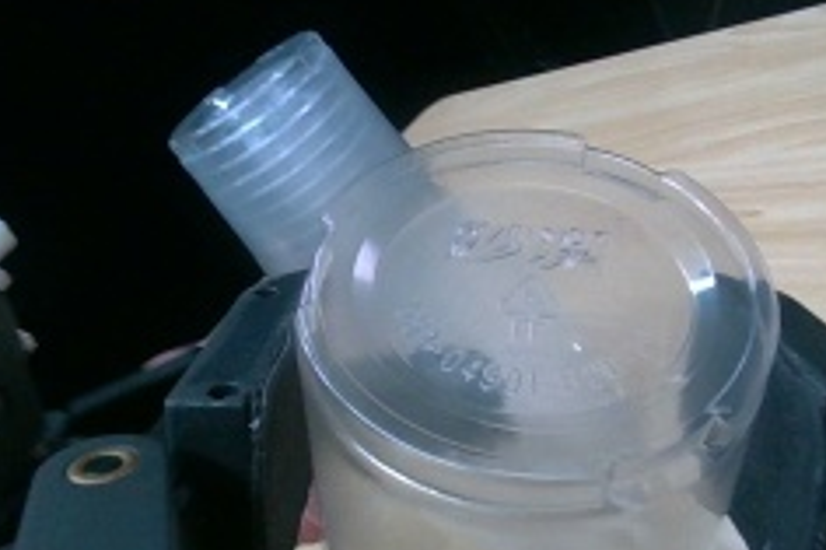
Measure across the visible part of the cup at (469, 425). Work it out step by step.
Actual span ≈ 4.4 cm
Edge pixels: (309, 425), (747, 425)
Apparent span = 747 - 309 = 438 px
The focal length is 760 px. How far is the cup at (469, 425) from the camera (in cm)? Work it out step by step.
Depth = focal length × actual span / apparent span = 760 × 4.4 / 438 = 7.6 cm
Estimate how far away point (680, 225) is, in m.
0.088
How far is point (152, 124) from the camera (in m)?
1.023
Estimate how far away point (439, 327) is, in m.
0.082
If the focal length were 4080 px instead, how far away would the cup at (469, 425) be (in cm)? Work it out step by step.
Depth = focal length × actual span / apparent span = 4080 × 4.4 / 438 = 41.0 cm
